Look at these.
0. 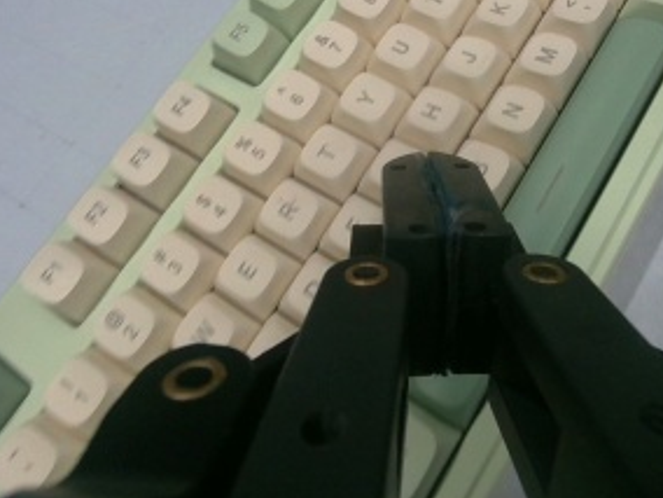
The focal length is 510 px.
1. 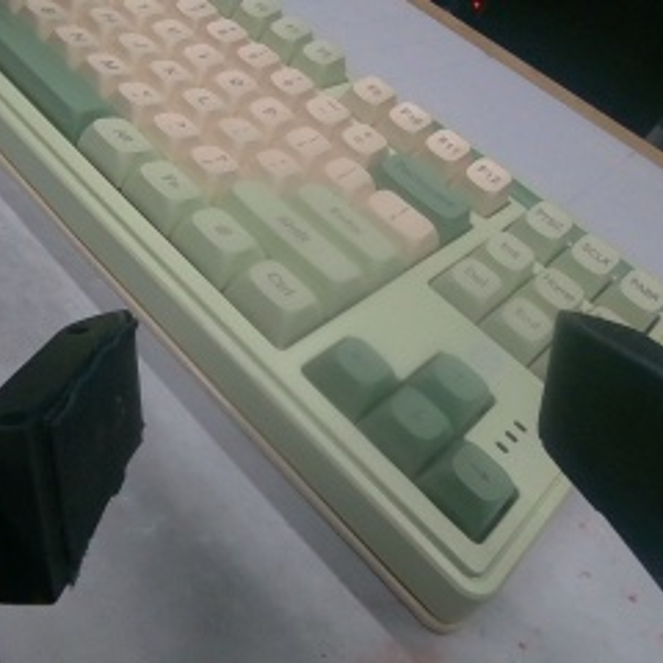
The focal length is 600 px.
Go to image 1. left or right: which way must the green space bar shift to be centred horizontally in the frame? right
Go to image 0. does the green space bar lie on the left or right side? right
